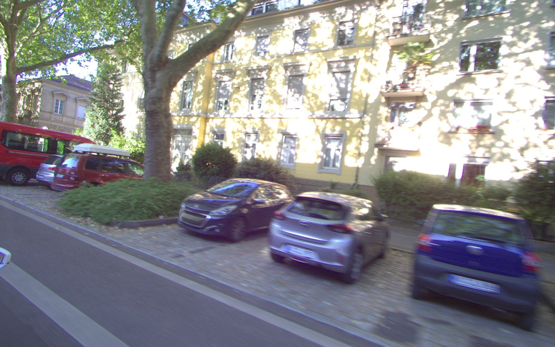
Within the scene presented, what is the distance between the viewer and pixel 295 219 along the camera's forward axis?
5.01 m

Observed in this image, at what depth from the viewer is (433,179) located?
1299 centimetres

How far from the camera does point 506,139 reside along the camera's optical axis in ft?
43.3

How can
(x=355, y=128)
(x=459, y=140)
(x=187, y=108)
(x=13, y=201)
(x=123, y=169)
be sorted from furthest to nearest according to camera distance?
(x=187, y=108) → (x=355, y=128) → (x=459, y=140) → (x=123, y=169) → (x=13, y=201)

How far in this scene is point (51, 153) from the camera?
498 inches

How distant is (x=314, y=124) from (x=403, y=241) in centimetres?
1061

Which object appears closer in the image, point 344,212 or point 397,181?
point 344,212

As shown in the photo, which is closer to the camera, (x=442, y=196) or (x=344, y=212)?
(x=344, y=212)

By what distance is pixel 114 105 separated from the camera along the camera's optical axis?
24.9m

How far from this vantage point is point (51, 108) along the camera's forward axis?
128ft

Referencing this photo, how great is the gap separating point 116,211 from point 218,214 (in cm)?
270

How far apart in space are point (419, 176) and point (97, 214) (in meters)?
12.5

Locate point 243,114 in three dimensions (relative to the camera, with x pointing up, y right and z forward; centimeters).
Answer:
(476, -261, 2102)

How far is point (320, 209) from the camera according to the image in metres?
5.08

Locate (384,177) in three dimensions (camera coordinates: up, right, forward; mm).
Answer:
(160, 4725, 12780)

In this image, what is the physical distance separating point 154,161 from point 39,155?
7092 mm

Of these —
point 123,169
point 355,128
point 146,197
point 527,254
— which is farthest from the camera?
point 355,128

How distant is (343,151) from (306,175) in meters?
2.76

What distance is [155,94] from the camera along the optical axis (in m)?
8.75

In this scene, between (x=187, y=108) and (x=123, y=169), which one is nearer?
(x=123, y=169)

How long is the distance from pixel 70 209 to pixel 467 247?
9.02m

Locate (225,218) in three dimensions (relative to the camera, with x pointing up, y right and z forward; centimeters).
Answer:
(-82, -123, 653)

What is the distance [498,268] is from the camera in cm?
388
